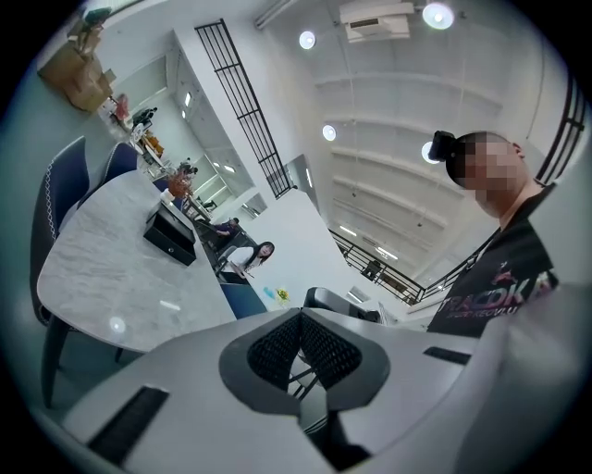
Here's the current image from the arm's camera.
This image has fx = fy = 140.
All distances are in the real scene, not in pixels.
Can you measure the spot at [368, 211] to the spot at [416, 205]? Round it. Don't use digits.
Two hundred eight centimetres.
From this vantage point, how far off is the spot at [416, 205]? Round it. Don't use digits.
Four hundred centimetres.
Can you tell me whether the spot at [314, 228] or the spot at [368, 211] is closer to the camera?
The spot at [314, 228].
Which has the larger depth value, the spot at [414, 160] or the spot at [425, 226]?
The spot at [425, 226].
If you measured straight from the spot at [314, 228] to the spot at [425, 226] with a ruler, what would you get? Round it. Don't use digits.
Four hundred twenty-seven centimetres.
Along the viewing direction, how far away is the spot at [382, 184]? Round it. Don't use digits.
Four hundred fifty-two centimetres.
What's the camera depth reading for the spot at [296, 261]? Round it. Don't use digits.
Three hundred five centimetres.
